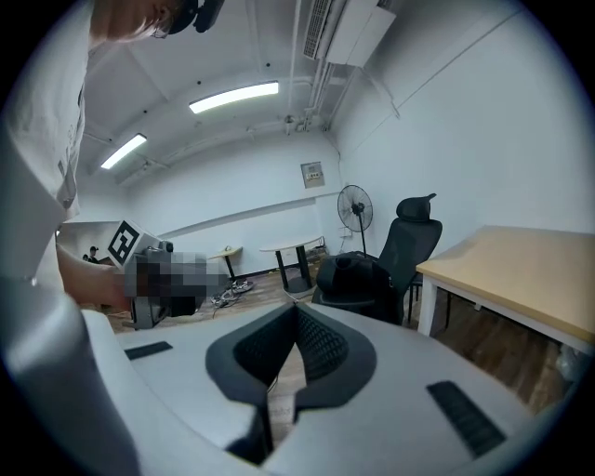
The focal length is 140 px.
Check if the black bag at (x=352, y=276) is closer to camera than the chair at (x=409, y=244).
yep
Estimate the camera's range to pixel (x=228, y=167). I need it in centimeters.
about 266 centimeters
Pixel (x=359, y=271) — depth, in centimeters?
about 52 centimeters
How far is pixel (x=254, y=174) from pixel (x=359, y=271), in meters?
about 2.90 meters
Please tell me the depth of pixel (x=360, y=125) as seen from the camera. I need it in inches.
about 73 inches
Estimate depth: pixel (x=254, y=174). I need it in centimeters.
about 275 centimeters
